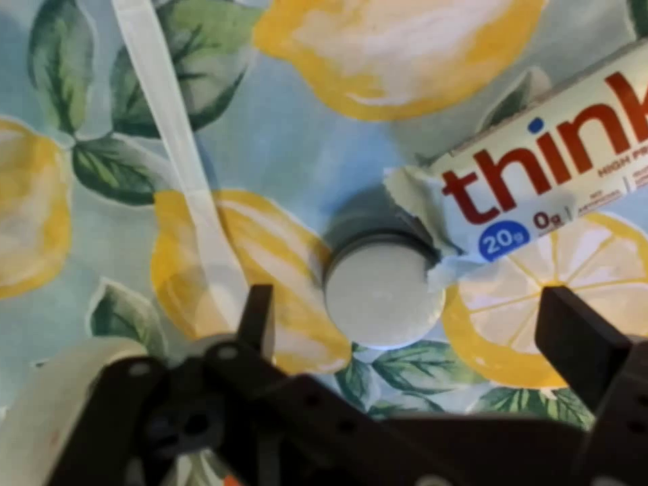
The round white lid measures 3.7 centimetres across.
In this image, the depth of the round white lid is roughly 17.6 centimetres.
The distance from the camera to the white stick is 16.7 centimetres.
The distance between the camera and the bar wrapper comes out to 13.7 centimetres.
